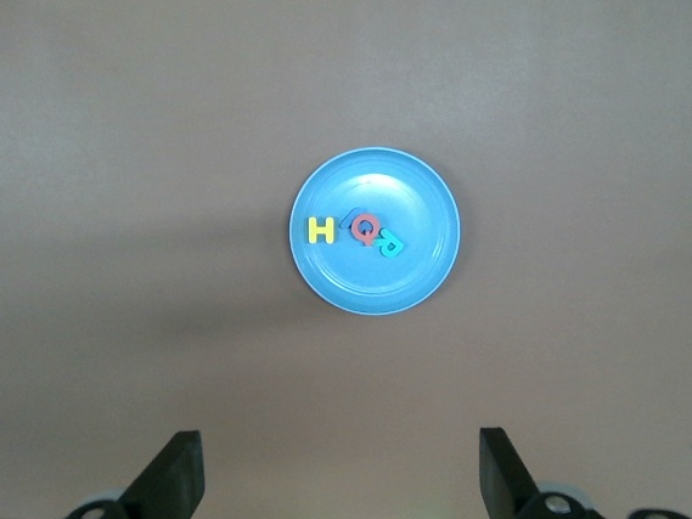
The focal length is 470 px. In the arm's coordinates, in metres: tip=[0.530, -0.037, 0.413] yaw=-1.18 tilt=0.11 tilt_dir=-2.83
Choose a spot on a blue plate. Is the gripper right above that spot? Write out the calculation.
Blue plate: at (375, 220)
Going straight down, the gripper lands at: (363, 239)
Offset right in the image ≈ 0.014 m
Offset up in the image ≈ 0.023 m
Image right, in the arm's axes = (cos(yaw), sin(yaw)) = (cos(-1.18), sin(-1.18)) = (0.381, -0.925)
Image up, in the arm's axes = (-sin(yaw), cos(yaw)) = (0.925, 0.381)
Move = offset right × image right + offset up × image up = 0.014 × (0.381, -0.925) + 0.023 × (0.925, 0.381) = (0.027, -0.004) m
Goal = tip + move = (0.530, -0.037) + (0.027, -0.004) = (0.557, -0.041) m
Length of the move = √(0.027² + (-0.004)²) = 0.027 m
Lined up (within 0.02 m)? 0.027 ≥ 0.02, so no
